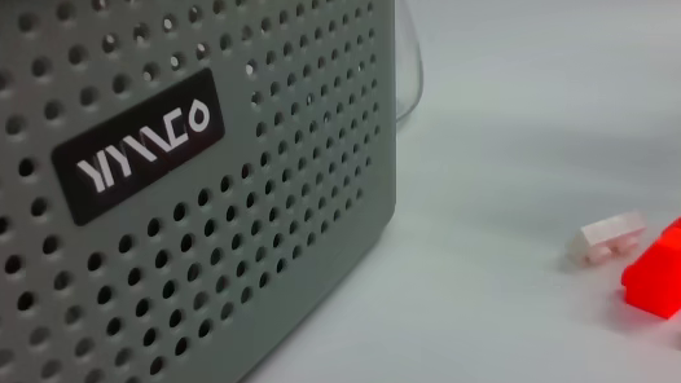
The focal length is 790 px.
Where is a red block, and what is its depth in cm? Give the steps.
Location: (655, 281)
Edge pixels: (650, 312), (664, 232)
Span in pixels = √((664 − 650)² + (312 − 232)²) = 81 px
Actual span ≈ 3.3 cm
Distance from the camera = focal length × actual span ÷ span in pixels = 790 × 3.3 ÷ 81 = 32.2 cm
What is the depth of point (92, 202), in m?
0.200
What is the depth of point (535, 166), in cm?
43.9
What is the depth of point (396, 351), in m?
0.299
